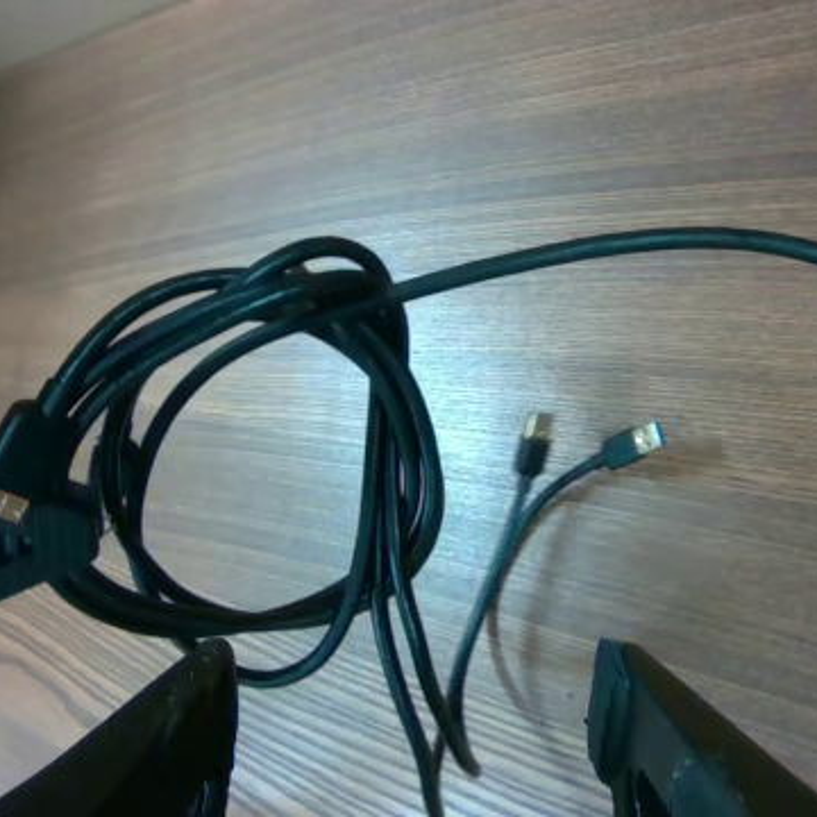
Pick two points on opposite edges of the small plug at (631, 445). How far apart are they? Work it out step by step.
Real span ~ 2.9 cm
Endpoints: (607, 457), (662, 430)
Span in the image = sqrt((662 - 607)**2 + (457 - 430)**2) = 61 px
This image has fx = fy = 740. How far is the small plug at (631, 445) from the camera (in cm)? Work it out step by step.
Depth = focal length * real span / span in the image = 740 * 2.9 / 61 = 35.2 cm
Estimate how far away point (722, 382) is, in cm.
34.7
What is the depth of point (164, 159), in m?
0.641
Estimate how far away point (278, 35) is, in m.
0.587
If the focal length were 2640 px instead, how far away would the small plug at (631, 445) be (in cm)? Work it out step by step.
Depth = focal length * real span / span in the image = 2640 * 2.9 / 61 = 125.5 cm
